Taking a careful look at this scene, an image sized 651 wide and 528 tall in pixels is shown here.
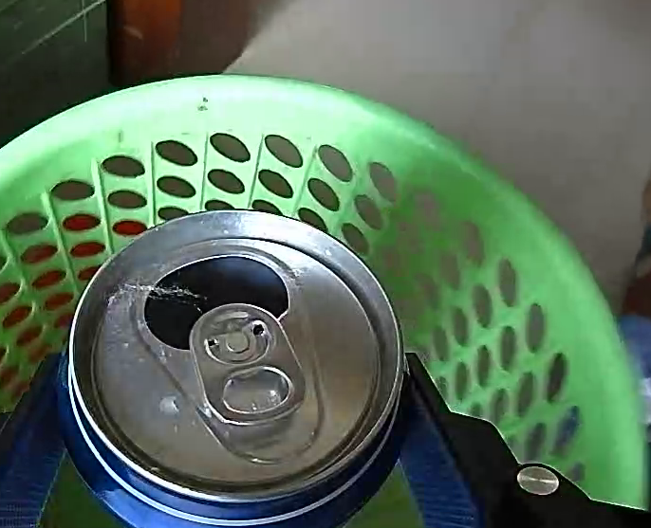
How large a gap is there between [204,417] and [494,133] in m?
1.46

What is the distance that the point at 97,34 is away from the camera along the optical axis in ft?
3.15

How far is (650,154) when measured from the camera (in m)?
1.59

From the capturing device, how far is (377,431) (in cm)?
10.0

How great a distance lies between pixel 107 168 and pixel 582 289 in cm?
19.8

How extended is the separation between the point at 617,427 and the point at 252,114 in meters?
0.19

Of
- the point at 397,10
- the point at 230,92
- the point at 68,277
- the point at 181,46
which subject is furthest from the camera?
the point at 397,10

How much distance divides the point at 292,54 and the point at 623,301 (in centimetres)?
100.9

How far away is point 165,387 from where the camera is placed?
3.84 inches

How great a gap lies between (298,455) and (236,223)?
4.7cm

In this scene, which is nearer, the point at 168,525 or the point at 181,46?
the point at 168,525

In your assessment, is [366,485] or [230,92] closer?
[366,485]

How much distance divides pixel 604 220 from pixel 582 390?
1322mm

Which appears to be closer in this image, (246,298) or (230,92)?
(246,298)

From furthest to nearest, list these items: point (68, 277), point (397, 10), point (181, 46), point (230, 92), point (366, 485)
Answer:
point (397, 10) > point (181, 46) > point (68, 277) > point (230, 92) > point (366, 485)

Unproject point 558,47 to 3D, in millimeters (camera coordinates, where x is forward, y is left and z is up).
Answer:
(1751, -799, 691)

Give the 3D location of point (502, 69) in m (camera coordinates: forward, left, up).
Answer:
(1.585, -0.529, 0.548)

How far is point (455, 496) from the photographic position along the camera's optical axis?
86 millimetres

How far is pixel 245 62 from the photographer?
52.39 inches

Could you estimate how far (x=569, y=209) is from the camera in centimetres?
136.6

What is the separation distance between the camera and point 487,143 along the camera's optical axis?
1.40m

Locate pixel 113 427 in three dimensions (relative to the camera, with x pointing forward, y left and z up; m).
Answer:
(0.092, 0.035, -0.028)

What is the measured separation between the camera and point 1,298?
205mm
